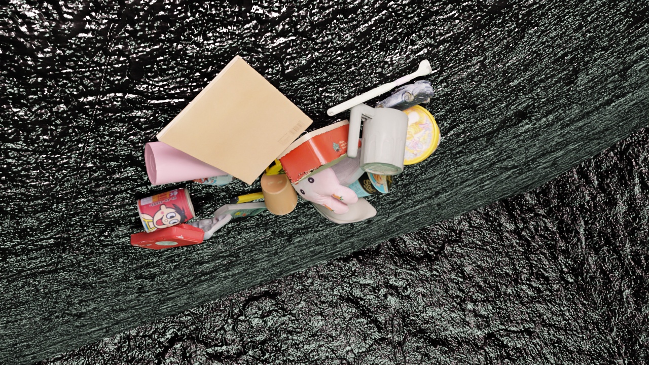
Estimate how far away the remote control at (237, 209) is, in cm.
116.7
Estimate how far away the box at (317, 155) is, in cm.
83.7
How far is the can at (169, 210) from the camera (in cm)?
89.9
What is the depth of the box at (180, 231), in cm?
101.2
